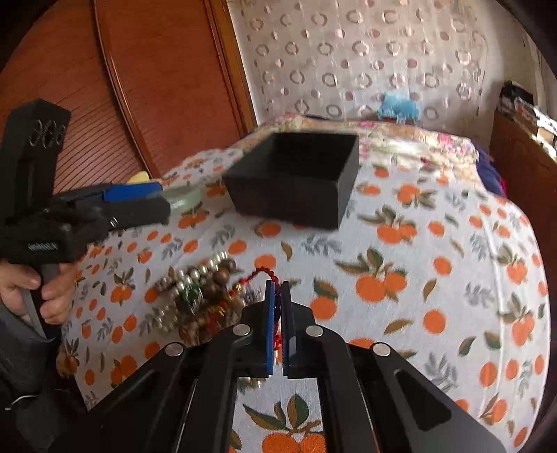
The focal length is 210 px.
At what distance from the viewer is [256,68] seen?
1.719m

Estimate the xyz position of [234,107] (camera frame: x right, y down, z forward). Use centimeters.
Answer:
(-27.8, -81.7, 118.2)

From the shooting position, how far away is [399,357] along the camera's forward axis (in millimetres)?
61

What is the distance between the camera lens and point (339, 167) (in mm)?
273

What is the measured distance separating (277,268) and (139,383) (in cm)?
15.5

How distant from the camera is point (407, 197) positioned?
222 millimetres

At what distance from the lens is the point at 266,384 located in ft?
0.407

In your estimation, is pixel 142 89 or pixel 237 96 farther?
pixel 237 96

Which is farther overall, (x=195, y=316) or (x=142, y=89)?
(x=142, y=89)

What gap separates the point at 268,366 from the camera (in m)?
0.067

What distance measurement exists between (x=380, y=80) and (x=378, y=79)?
0.77 inches

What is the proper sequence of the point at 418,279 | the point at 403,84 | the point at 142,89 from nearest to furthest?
1. the point at 418,279
2. the point at 142,89
3. the point at 403,84

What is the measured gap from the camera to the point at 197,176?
372mm

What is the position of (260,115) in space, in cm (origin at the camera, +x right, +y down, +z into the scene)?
(-18.5, -133.9, 213.1)

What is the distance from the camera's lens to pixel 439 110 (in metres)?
1.218

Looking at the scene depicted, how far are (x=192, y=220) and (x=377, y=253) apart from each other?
23.0cm

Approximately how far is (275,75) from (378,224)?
219.7 centimetres
